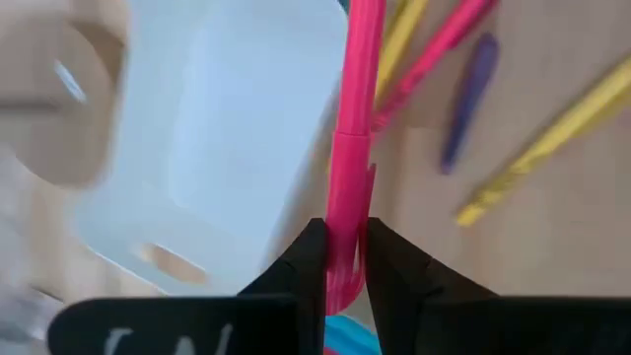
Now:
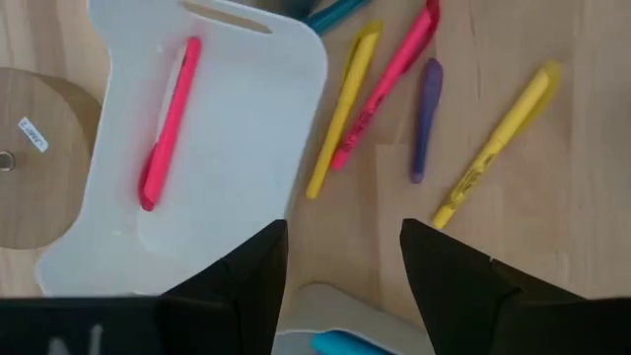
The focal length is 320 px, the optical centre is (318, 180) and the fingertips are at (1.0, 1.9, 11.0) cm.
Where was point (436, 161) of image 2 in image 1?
[472, 153]
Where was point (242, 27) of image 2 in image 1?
out of view
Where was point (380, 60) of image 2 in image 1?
[425, 30]
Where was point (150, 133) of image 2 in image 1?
[173, 99]
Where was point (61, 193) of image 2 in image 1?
[95, 142]
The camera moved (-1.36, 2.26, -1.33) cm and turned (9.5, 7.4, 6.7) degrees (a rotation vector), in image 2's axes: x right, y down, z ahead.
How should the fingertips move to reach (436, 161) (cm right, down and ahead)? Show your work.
Match in image 1: (472, 153)
Lens distortion: small
Corrected for the turn = (472, 153) rotated by (-9.5, -7.4, -6.7) degrees = (422, 192)
Shift in y = 192 - 161 = 31 px
Pixels from centre = 192 - 180 = 12 px
Depth = (focal length * move down - pixels from centre * move ahead) / shift = (320 * 2.26 - 12 * (-1.33)) / 31 = (723.2 - (-15.96)) / 31 = 739.16 / 31 = 23.8 cm
Right of the camera = (x - centre x) * depth / focal length = (436 - 318) * 23.8 / 320 = 8.8 cm
Down from the camera = (y - centre y) * depth / focal length = (161 - 180) * 23.8 / 320 = -1.4 cm
Offset = (right, down, depth) - fingertips = (8.8, -1.4, 23.8) - (1.0, 1.9, 11.0) = (7.8, -3.3, 12.8) cm
Between the fingers? no
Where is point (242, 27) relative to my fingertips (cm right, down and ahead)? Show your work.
Match in image 1: out of view, so can't triangulate
Estimated depth ≈ 19.5 cm
Right of the camera = (x - centre x) * depth / focal length = (242 - 318) * 19.5 / 320 = -4.6 cm
Down from the camera = (y - centre y) * depth / focal length = (27 - 180) * 19.5 / 320 = -9.3 cm
Offset = (right, down, depth) - fingertips = (-4.6, -9.3, 19.5) - (1.0, 1.9, 11.0) = (-5.6, -11.2, 8.5) cm
Between the fingers? no
